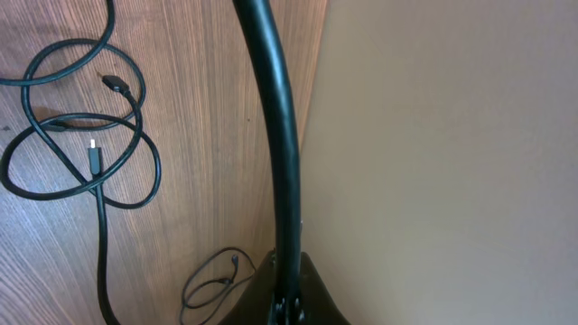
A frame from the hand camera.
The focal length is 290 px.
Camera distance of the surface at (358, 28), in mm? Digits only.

476

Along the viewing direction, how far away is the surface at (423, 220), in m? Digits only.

0.520

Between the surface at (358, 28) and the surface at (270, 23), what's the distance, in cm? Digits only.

48.1

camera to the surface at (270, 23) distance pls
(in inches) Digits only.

2.0

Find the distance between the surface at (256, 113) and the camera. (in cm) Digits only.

51.7

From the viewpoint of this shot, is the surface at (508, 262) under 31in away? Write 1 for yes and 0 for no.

1

